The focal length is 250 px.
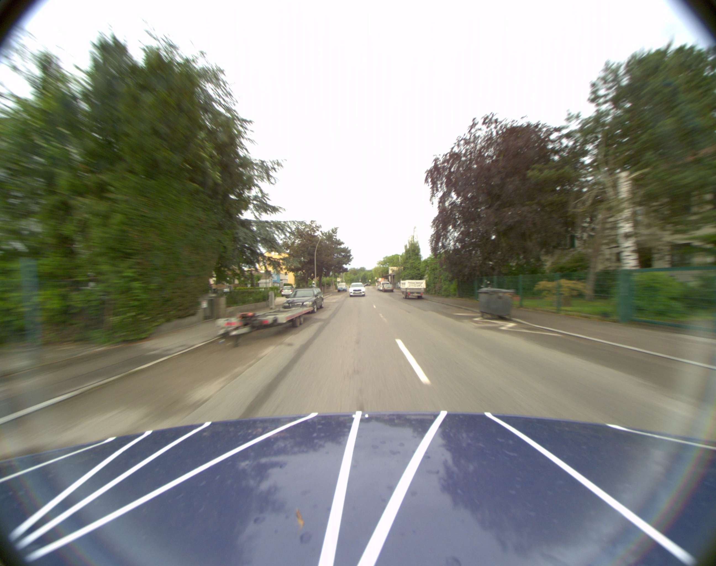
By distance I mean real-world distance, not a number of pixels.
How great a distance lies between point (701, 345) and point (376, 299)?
20.0 m

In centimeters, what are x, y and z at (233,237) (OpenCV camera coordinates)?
(-575, -219, 1146)

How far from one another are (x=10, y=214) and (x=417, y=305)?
1827cm

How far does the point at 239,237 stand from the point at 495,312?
11.6m

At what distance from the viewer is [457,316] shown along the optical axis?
1244 cm

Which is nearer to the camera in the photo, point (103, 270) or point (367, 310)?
point (103, 270)

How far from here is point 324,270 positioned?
1805 inches

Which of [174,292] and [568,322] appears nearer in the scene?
[174,292]

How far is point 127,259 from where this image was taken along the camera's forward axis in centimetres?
771

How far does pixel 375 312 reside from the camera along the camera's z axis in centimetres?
1415

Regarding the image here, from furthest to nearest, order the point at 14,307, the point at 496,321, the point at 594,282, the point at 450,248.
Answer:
the point at 450,248
the point at 594,282
the point at 496,321
the point at 14,307

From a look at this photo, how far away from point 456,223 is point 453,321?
1223 centimetres

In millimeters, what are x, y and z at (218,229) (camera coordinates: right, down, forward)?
(-6285, -2494, 11180)

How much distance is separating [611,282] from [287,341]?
61.3 ft

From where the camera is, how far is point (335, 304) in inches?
780

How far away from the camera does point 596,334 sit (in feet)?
24.6

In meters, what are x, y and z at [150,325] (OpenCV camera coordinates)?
(-6.35, 1.21, 7.65)

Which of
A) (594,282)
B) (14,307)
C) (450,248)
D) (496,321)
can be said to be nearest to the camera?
(14,307)

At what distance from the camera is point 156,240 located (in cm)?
739

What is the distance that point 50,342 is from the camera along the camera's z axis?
7190 millimetres

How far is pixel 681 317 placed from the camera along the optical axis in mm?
8011

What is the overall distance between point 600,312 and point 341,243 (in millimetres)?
43092

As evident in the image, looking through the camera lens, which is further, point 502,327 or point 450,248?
point 450,248
